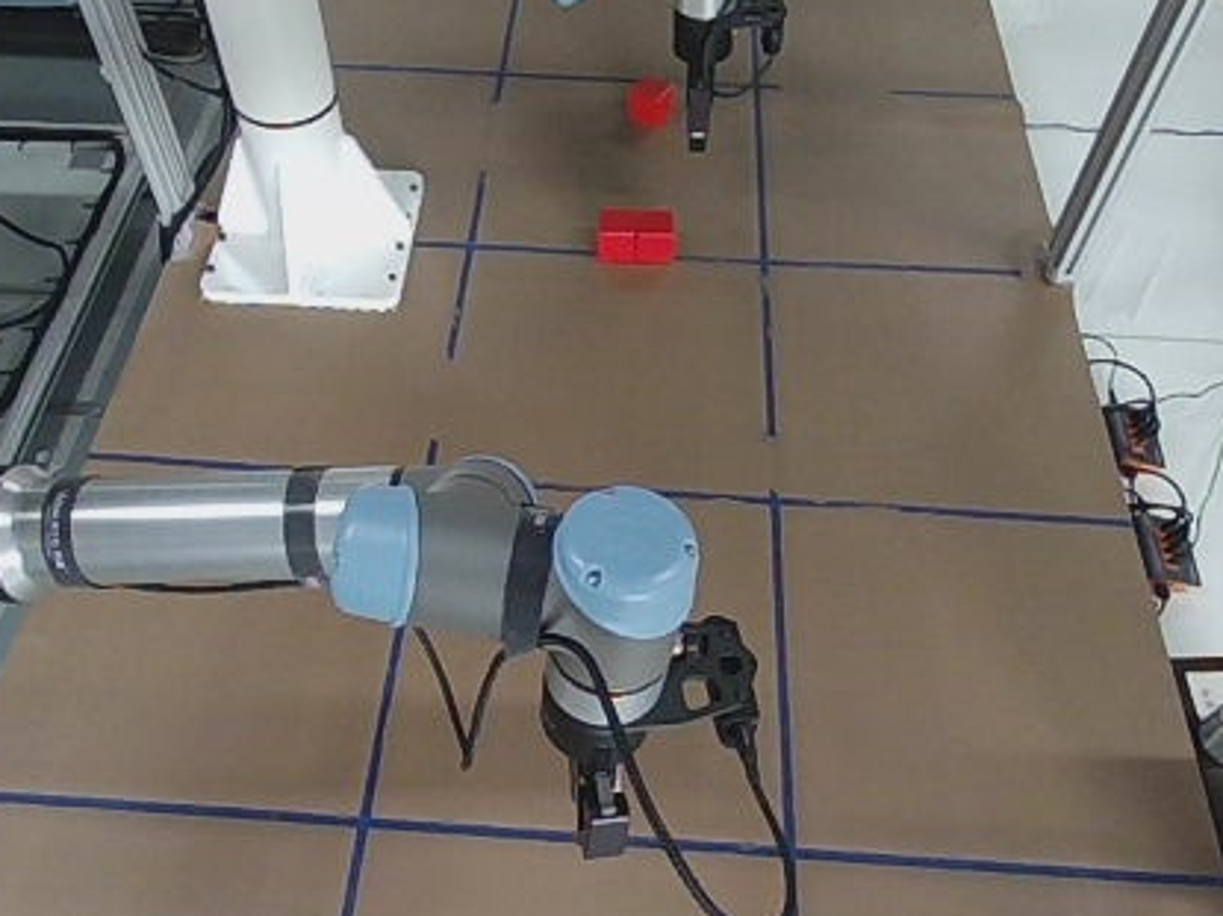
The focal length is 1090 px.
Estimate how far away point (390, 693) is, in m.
1.100
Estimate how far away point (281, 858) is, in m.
1.003
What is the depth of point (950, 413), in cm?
131.3
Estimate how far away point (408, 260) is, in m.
1.449
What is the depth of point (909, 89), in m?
1.697
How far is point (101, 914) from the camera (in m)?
0.976
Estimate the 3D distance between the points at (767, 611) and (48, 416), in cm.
179.3
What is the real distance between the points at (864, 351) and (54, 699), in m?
1.011
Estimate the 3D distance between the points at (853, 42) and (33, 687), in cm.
153.3
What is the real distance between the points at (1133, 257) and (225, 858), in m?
1.487
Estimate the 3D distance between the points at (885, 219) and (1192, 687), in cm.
73.8
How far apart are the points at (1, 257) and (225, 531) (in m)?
2.206
